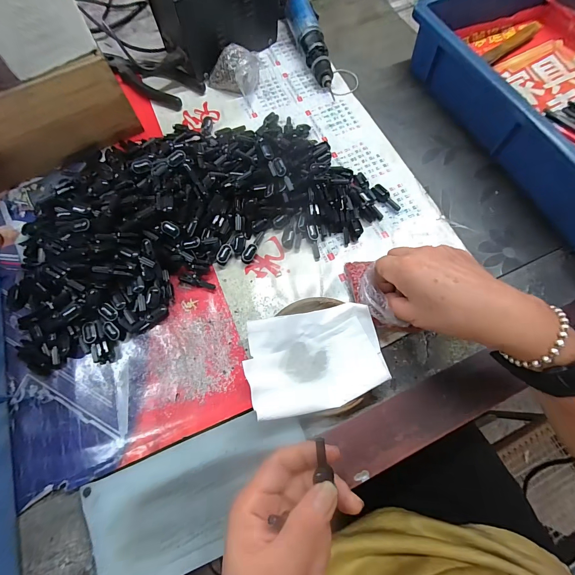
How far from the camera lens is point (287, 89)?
443mm

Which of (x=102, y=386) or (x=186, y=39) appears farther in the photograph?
(x=186, y=39)

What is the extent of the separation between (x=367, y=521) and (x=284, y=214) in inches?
14.17

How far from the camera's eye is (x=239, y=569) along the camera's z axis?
0.183 meters

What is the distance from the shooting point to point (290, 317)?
1.000ft

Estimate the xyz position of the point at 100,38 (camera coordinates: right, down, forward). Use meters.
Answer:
(-0.297, -0.395, 0.475)

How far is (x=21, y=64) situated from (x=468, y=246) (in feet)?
1.679

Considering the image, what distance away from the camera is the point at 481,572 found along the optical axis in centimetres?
24.9

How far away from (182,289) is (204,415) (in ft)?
0.444

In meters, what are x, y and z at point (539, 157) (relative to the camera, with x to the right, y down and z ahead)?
(0.274, -0.141, 0.325)

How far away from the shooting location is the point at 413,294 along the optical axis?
0.252 m

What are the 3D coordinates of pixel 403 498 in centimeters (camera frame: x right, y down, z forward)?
(15.6, 28.5, 40.5)

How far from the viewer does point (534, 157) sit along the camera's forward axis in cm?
33.1

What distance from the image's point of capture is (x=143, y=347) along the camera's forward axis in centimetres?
31.5

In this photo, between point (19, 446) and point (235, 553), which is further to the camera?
point (19, 446)

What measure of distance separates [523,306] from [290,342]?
19.3cm

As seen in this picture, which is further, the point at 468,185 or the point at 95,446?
the point at 468,185

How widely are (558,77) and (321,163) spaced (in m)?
0.393

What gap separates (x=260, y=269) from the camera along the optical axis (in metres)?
0.344

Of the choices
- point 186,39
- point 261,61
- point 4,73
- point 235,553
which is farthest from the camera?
point 261,61

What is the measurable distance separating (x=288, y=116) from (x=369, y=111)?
116mm

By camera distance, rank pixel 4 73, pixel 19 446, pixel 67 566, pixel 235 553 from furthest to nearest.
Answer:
pixel 4 73, pixel 19 446, pixel 67 566, pixel 235 553

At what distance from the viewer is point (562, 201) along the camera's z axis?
32.7 cm
